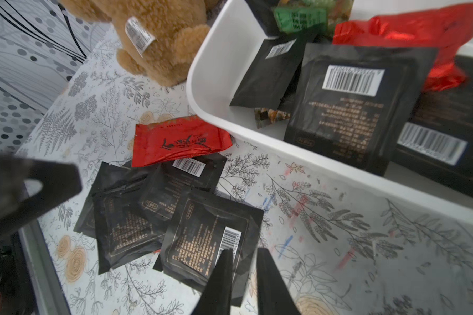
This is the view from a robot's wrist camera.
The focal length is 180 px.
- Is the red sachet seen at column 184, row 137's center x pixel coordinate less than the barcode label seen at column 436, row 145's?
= yes
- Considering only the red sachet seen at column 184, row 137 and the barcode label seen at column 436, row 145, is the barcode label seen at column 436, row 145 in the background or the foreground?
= the foreground
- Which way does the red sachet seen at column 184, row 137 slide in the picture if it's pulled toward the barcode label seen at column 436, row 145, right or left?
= right
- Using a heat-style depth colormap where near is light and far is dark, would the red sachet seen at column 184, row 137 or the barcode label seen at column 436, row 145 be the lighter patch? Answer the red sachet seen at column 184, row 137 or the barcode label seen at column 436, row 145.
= the barcode label
